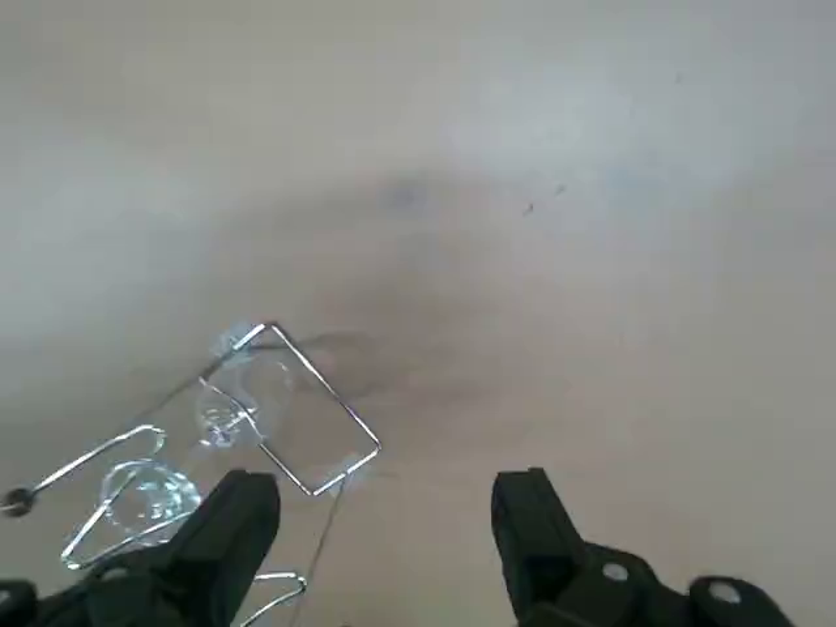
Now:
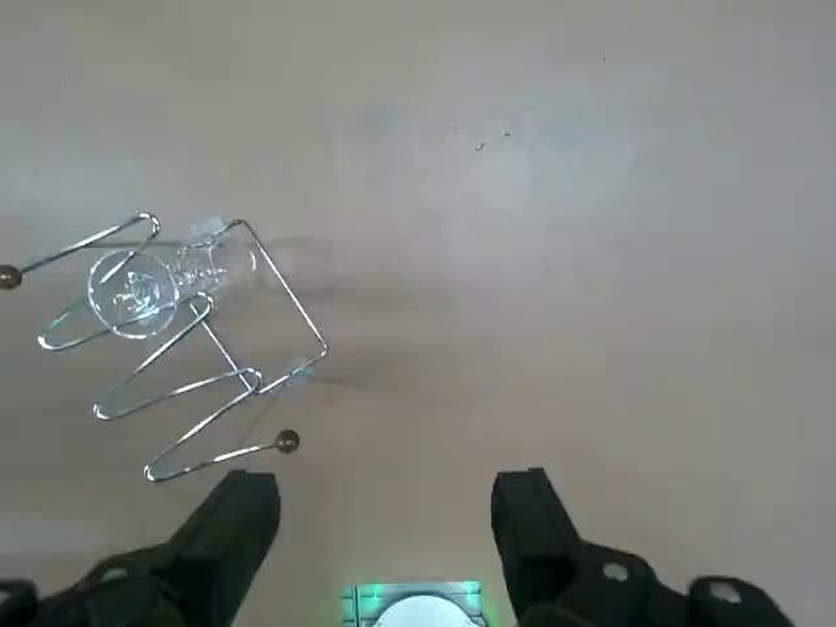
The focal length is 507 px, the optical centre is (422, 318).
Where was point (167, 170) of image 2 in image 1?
[185, 278]
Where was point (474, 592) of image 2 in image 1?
out of view
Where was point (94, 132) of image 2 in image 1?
[104, 249]
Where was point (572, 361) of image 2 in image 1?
[661, 433]
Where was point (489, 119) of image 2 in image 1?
[537, 174]
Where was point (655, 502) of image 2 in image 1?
[771, 573]
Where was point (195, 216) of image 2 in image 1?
[221, 323]
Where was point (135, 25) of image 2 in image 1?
[124, 128]
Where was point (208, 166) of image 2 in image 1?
[226, 269]
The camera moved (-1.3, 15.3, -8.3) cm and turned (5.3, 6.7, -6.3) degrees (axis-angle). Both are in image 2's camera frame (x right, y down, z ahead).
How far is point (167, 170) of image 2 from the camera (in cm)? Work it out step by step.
Match in image 1: (185, 278)
Lens distortion: small
Corrected for the turn = (185, 278) rotated by (-5.3, -6.7, 6.3) degrees = (114, 293)
Disparity in y = 293 - 170 = 123 px
Pixels from centre = 293 - 318 = -25 px
Depth = (focal length * move down - pixels from centre * move ahead) / disparity = (507 * 15.3 - (-25) * (-8.3)) / 123 = (7757.1 - 207.5) / 123 = 7549.6 / 123 = 61.4 cm
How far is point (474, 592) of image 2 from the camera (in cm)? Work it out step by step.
Match in image 1: out of view, so can't triangulate
Depth by eye ~ 72.7 cm
